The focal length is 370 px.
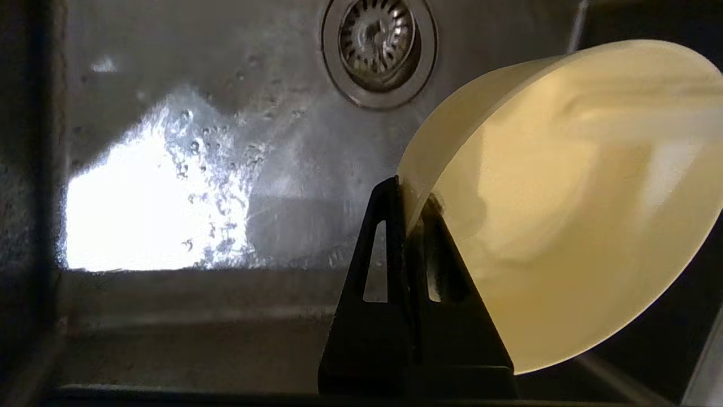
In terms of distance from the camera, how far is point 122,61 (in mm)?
255

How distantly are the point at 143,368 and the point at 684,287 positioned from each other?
0.445m

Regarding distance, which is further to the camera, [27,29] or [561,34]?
[561,34]

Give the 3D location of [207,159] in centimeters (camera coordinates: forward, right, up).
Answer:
(29.4, -12.6, 3.9)

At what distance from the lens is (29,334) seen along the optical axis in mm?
250

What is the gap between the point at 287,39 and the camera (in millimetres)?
296

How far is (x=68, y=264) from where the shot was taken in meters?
0.270

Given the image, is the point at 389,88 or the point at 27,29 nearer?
the point at 27,29

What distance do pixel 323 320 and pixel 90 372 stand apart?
188mm

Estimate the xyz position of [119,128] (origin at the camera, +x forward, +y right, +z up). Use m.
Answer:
(0.264, -0.178, 0.058)

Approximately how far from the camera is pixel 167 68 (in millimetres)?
267

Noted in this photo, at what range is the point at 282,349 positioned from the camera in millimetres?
316

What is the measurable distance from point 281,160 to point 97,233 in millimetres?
151

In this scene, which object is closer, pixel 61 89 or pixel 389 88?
pixel 61 89

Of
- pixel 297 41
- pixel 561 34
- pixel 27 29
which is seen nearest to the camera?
pixel 27 29

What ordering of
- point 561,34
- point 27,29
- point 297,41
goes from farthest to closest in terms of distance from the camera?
point 561,34 → point 297,41 → point 27,29

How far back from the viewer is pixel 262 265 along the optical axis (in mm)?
336

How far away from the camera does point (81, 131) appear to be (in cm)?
25.5

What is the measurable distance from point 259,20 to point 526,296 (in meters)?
0.270

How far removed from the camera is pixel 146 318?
11.88 inches

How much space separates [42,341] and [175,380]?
97 mm

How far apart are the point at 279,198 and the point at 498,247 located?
20.4 centimetres

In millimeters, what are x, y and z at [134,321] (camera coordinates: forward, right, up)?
(298, -190, -94)
